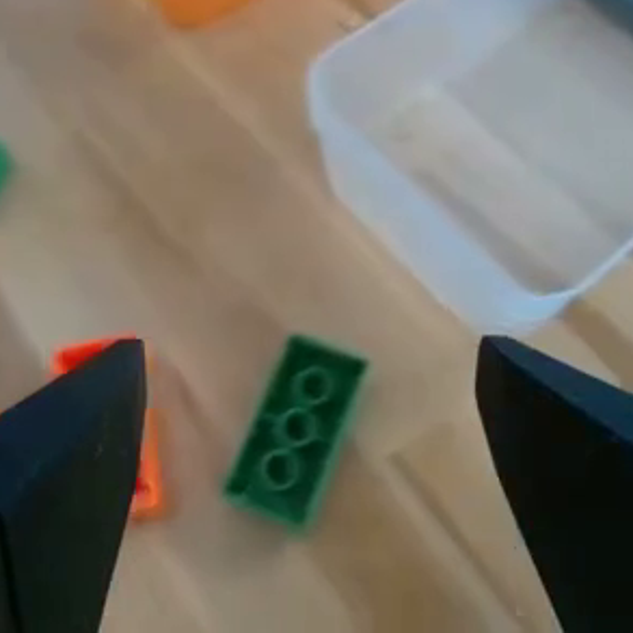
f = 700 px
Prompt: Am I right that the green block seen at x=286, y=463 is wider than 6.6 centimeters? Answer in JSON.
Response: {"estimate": false}

